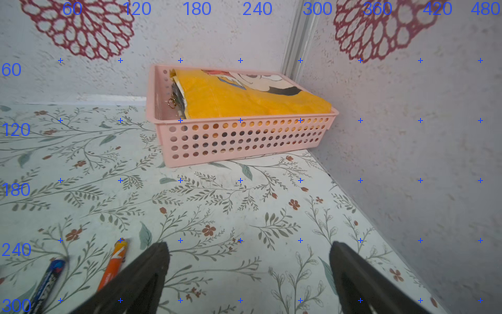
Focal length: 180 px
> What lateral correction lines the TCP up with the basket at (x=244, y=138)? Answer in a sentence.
It's 0.010 m to the left.
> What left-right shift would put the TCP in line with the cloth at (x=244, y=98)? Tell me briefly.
For the cloth at (x=244, y=98): 0.010 m to the left.
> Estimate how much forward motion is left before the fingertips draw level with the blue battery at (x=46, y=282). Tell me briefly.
Something like 0.022 m.
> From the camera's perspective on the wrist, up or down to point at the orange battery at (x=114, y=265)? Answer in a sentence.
Move down in the image.
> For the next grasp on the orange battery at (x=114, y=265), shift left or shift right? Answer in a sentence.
That's left.
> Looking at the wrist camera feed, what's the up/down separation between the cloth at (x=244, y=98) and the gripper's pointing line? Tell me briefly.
Just 0.035 m up.
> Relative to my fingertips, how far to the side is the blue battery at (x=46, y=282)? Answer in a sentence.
It's 0.170 m to the left.
